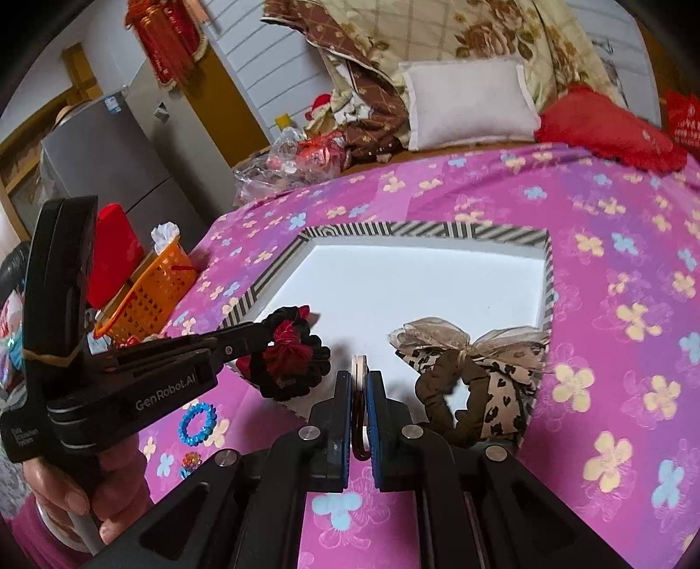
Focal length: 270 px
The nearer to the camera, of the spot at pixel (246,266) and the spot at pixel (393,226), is the spot at pixel (393,226).
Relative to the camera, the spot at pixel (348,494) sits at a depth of 161 mm.
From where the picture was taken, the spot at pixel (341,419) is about 86 mm away.
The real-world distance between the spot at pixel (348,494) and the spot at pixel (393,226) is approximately 275 mm.
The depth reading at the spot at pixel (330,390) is 229 mm.
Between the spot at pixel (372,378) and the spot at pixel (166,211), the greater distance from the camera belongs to the spot at pixel (166,211).
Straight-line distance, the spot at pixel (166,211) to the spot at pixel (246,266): 1040 mm.
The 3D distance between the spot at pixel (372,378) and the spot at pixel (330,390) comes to 128 mm.
